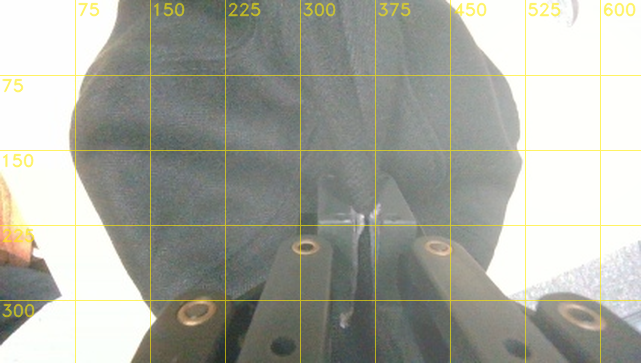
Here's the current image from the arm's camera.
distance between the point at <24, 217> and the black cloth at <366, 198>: 30.4 cm
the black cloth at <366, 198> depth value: 9.6 cm
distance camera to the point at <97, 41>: 25.9 cm
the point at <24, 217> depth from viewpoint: 26.4 cm
